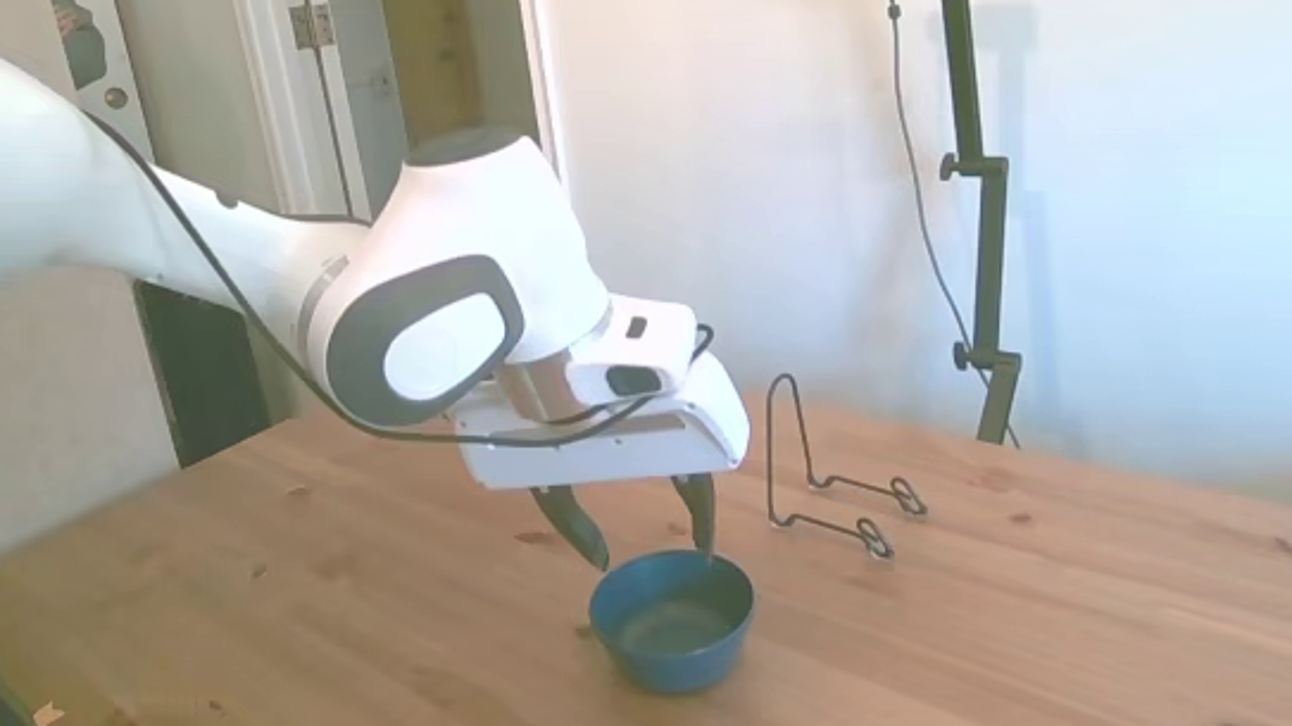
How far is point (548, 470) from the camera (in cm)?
63.0
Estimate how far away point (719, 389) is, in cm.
57.4
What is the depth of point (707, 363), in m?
0.581
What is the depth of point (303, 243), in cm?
56.6
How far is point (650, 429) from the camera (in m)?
0.587
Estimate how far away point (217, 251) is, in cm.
53.8
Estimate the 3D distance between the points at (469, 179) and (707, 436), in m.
0.219
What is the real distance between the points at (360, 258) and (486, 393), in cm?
16.7
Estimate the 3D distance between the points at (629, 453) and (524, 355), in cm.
10.9
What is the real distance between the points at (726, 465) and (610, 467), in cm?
7.9
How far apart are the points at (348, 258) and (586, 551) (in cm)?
29.8
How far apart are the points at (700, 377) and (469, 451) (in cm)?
18.0
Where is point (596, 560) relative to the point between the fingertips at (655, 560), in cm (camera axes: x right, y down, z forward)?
-4.3, 0.0, 0.1
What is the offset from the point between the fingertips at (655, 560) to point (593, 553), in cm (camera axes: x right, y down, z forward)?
-4.5, -0.6, -0.2
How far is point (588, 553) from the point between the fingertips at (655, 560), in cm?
4.9
